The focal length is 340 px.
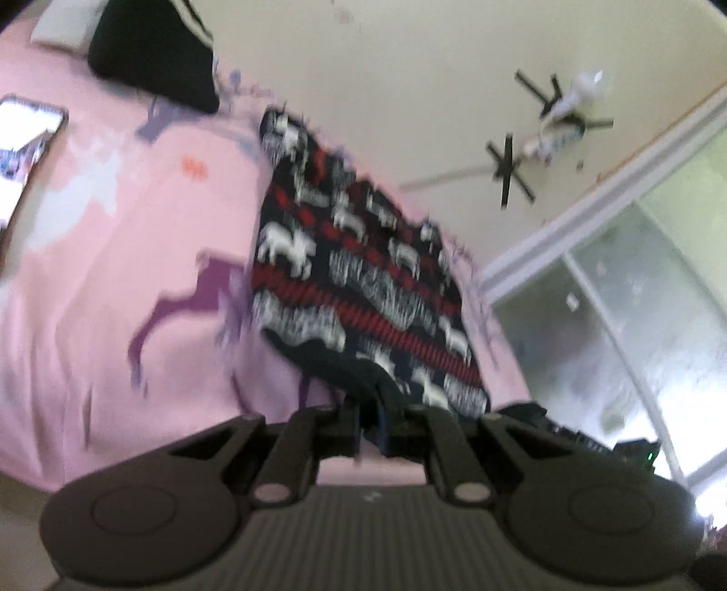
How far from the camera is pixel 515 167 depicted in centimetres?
71.9

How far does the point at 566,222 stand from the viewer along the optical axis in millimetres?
814

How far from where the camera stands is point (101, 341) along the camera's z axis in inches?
5.14

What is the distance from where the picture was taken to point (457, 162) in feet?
2.290

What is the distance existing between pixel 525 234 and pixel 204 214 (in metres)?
0.885

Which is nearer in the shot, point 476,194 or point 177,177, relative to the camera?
point 177,177

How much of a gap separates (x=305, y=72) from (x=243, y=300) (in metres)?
0.521

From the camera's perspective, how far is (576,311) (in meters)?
0.738

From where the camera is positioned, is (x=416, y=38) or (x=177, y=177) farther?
(x=416, y=38)

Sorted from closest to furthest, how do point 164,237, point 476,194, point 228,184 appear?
point 164,237 < point 228,184 < point 476,194

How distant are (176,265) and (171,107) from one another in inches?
8.51

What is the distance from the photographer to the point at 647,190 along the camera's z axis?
25.69 inches

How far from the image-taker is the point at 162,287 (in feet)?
0.583

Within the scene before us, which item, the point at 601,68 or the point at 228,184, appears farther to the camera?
the point at 601,68

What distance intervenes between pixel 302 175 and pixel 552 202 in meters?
0.746

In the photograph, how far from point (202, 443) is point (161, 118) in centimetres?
32.3

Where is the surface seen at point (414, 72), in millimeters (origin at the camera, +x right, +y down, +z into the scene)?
(84, -462, 532)

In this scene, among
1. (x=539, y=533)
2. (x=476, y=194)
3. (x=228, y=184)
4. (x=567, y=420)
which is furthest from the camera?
(x=476, y=194)

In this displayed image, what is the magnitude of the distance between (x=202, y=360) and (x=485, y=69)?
714 mm

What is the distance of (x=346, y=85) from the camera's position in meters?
0.540

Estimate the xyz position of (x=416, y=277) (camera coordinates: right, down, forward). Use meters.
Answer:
(0.064, -0.047, 0.465)

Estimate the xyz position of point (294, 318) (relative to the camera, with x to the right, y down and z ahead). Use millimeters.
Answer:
(-57, 6, 247)

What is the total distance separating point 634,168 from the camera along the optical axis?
0.679 meters
